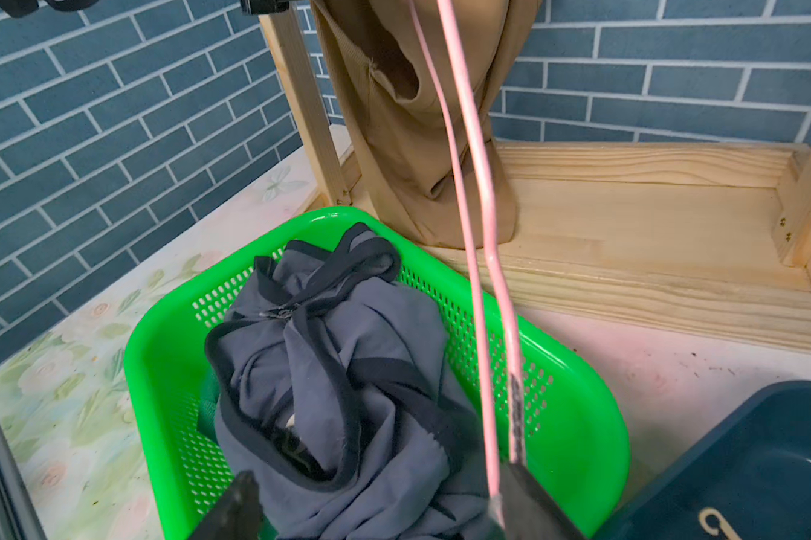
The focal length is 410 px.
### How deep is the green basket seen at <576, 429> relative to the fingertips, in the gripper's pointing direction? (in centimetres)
12.7

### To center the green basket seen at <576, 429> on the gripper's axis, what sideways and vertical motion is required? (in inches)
right 5.2 / down 5.0

